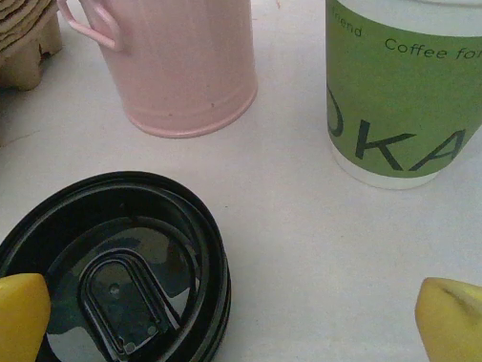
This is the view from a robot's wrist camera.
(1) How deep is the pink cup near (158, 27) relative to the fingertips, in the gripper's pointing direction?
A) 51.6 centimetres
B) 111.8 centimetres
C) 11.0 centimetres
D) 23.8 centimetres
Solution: C
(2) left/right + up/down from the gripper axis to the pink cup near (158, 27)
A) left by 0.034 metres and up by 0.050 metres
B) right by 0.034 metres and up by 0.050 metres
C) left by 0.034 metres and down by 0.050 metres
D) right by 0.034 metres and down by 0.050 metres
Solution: A
